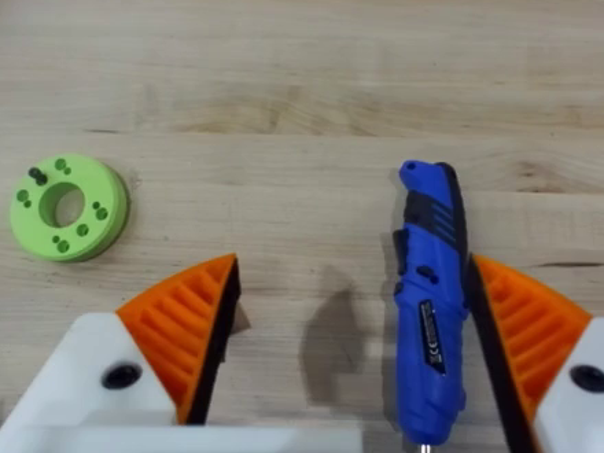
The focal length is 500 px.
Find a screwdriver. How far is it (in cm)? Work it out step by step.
Location: (430, 240)
Edge pixels: (398, 320), (464, 320)
Size in pixels = 464 - 398 = 66 px
Real size ≈ 4.7 cm
Depth = focal length · real size / size in pixels = 500 · 4.7 / 66 = 35.6 cm
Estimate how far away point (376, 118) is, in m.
0.423
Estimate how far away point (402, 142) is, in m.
0.417
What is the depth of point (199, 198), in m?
0.416
